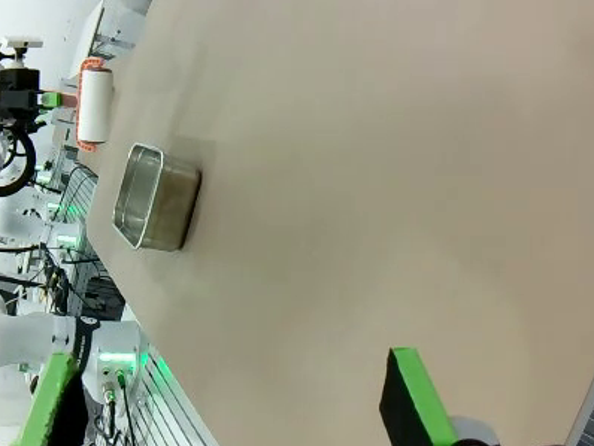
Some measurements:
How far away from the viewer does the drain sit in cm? No drain in view
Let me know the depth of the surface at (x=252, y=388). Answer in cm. 44.7 centimeters
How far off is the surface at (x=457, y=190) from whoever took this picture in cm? 30.9 centimeters
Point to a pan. (x=158, y=199)
